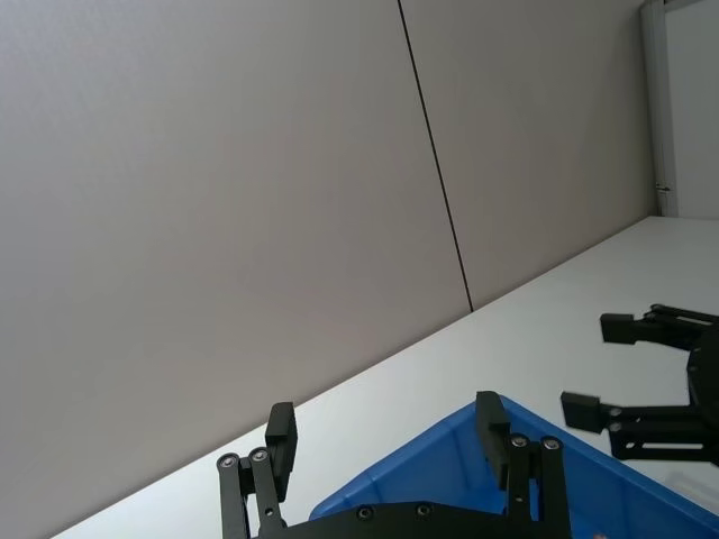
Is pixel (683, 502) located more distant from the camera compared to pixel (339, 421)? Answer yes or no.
No.
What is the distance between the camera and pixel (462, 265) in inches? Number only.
24.3
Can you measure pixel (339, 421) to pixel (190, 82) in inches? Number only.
15.1
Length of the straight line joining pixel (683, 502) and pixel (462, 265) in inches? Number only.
16.1
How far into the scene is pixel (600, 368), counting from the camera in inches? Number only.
17.6
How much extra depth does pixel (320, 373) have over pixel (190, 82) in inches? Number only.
4.2
